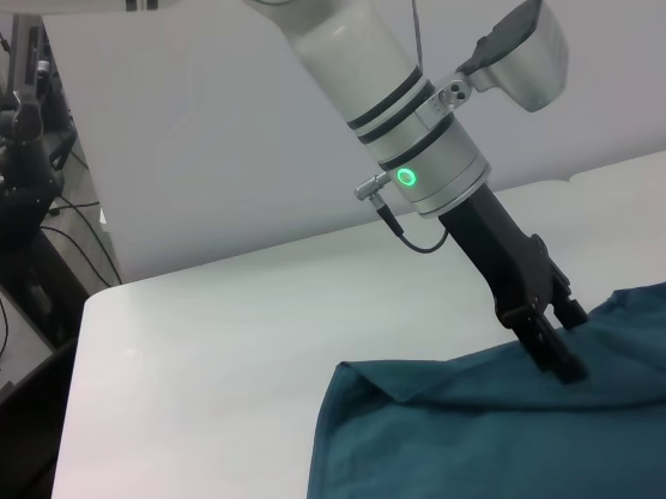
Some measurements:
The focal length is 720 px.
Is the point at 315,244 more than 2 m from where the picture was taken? no
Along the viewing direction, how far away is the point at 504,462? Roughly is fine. The depth is 0.47 m.
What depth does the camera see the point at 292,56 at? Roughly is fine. Its depth is about 0.80 m.
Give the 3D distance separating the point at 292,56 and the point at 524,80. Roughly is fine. That's roughly 0.39 m.
